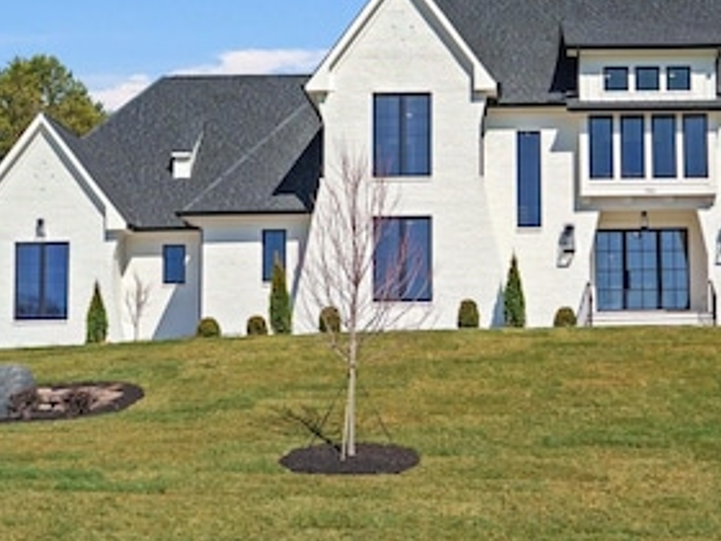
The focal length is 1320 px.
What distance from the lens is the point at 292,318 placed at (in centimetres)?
3207

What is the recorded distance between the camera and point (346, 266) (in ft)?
69.1

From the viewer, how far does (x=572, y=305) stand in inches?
1264

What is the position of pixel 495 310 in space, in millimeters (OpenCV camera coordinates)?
(3231, 954, 31485)

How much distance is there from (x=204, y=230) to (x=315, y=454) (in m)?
16.3

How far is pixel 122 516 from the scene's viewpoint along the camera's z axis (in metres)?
16.2

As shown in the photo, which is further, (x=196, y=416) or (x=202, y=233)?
(x=202, y=233)

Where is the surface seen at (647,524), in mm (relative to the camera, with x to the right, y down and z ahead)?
(3361, 2974, 15377)

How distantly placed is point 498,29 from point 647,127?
18.3 ft

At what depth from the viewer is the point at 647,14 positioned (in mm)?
34657

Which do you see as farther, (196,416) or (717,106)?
(717,106)

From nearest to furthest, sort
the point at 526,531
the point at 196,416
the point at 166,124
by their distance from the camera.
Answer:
the point at 526,531 → the point at 196,416 → the point at 166,124

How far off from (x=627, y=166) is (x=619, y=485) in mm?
15729

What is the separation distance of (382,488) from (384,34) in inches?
660

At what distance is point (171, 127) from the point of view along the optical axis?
128ft

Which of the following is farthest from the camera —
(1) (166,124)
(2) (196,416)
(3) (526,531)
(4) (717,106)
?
(1) (166,124)

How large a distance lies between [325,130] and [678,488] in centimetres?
1695

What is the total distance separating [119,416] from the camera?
75.0 ft

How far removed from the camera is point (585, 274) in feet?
105

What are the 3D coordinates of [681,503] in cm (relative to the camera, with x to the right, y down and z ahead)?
(395, 288, 1615)

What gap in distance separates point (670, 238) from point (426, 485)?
674 inches

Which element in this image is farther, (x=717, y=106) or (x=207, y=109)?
(x=207, y=109)

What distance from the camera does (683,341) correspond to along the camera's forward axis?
84.0 ft
